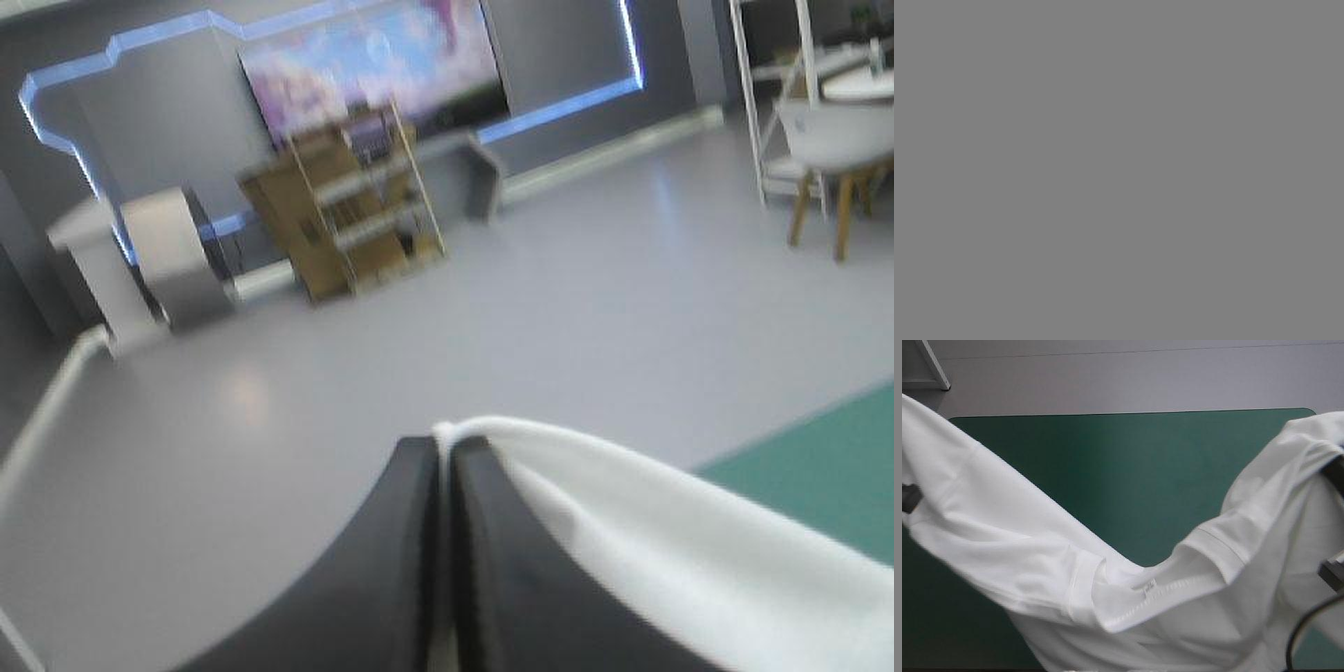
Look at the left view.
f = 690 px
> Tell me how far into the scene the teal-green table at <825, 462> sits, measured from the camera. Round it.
approximately 33in
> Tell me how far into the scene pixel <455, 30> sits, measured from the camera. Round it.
approximately 183in
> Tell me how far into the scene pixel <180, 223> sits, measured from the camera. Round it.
approximately 166in
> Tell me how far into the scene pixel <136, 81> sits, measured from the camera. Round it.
approximately 169in
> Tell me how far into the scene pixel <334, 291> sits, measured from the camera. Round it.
approximately 161in
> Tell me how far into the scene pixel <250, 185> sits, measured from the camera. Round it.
approximately 152in
